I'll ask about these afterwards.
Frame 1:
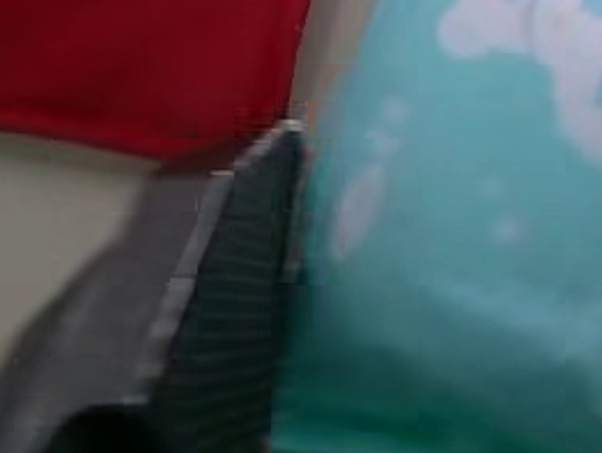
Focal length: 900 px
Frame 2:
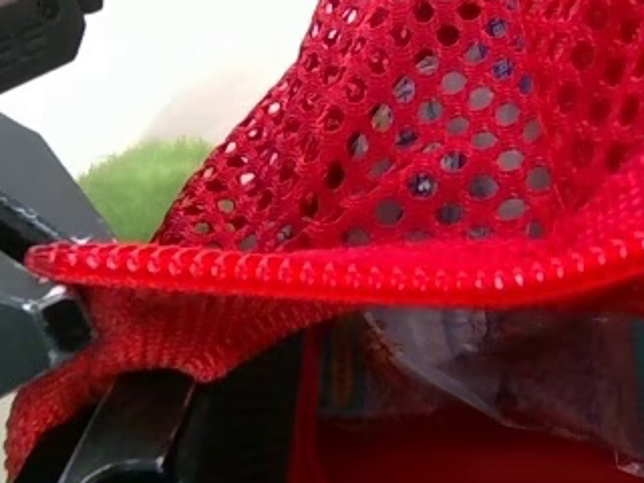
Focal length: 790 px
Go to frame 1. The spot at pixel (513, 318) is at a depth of 8.2 cm.
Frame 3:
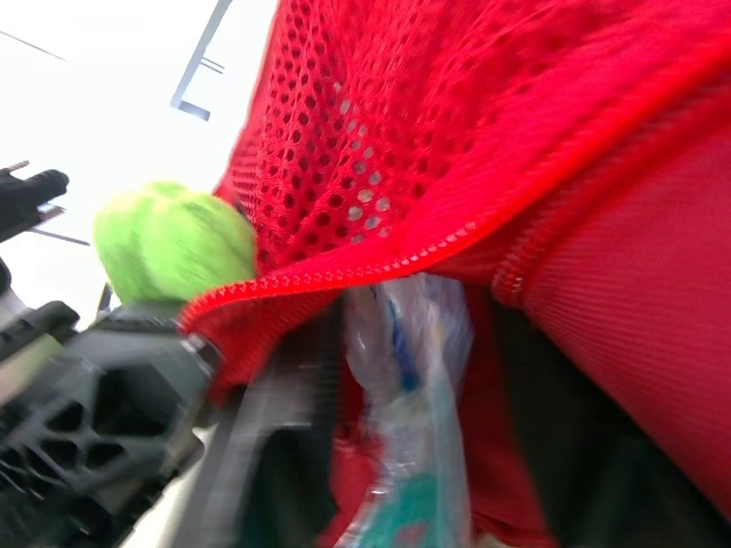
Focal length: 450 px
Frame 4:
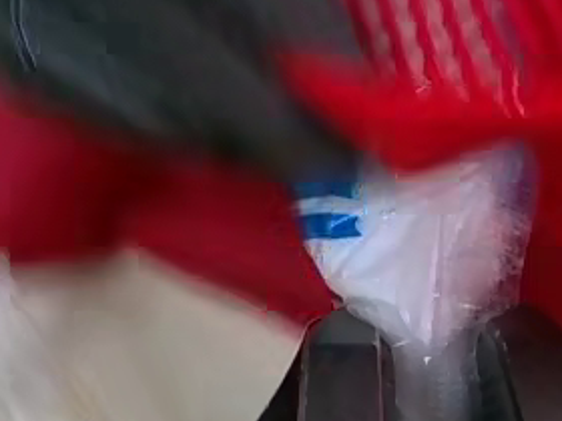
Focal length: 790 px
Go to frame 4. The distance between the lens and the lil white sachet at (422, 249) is 7.9 cm.
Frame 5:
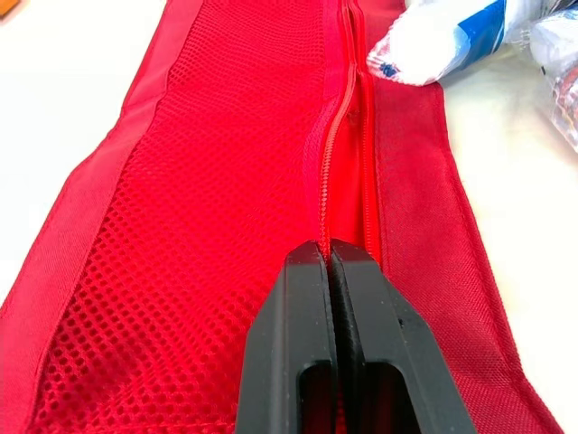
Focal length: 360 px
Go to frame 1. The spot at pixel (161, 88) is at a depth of 11.7 cm.
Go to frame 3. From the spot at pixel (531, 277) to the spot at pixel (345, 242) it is 3.9 cm.
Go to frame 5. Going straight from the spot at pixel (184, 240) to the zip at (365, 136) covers 7.9 cm.
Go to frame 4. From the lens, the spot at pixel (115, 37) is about 7.9 cm away.
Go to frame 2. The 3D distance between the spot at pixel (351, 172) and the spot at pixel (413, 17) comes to 2.1 cm.
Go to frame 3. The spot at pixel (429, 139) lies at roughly 7.5 cm from the camera.
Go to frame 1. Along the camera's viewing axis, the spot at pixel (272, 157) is 9.0 cm out.
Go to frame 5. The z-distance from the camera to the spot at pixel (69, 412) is 10.1 cm.
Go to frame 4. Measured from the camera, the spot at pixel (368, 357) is 7.2 cm away.
